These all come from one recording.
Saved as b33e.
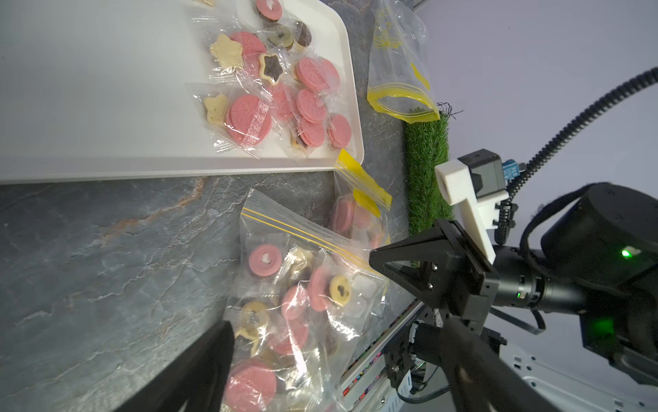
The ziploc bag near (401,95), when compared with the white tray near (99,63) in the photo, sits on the right.
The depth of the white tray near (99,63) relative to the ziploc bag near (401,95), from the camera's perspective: closer.
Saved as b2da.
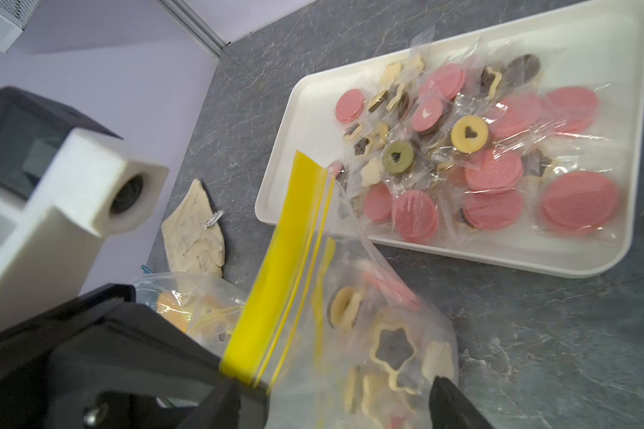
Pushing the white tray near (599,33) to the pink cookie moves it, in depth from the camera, farther
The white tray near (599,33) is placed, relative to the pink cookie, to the right in this shot.
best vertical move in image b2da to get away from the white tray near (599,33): down
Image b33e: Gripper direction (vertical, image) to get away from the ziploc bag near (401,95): down.
